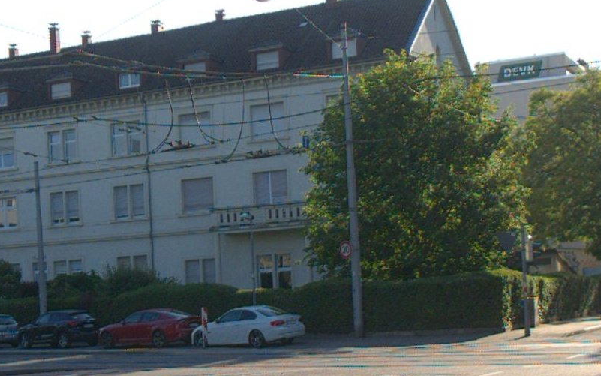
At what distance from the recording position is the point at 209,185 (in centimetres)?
6801

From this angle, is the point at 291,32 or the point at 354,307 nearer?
the point at 354,307

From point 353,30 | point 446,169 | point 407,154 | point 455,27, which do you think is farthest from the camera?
point 455,27

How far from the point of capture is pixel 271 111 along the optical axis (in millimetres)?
66898

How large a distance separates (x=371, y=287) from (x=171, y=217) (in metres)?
27.2

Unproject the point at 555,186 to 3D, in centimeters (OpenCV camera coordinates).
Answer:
(1591, -3, 7918)

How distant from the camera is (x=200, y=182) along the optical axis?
68.2 metres

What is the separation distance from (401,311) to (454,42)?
34.8m

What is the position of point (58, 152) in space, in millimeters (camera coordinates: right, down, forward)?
(-14334, -2071, 71412)

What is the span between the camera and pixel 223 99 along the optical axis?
67.8 meters

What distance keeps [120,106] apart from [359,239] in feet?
86.8

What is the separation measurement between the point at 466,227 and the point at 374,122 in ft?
17.0

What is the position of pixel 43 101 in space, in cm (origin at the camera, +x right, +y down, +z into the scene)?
(-1548, -506, 7271)

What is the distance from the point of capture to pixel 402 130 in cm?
4668

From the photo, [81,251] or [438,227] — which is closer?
[438,227]

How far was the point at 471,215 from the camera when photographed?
155ft

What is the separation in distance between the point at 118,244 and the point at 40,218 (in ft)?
18.6

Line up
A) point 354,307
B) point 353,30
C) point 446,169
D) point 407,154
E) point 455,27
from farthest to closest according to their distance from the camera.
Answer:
point 455,27 → point 353,30 → point 446,169 → point 407,154 → point 354,307

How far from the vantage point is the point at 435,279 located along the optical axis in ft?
139

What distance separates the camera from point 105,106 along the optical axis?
231 feet

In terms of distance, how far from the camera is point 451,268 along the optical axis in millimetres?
47373

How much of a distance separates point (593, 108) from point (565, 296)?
96.8ft

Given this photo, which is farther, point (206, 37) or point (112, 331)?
point (206, 37)
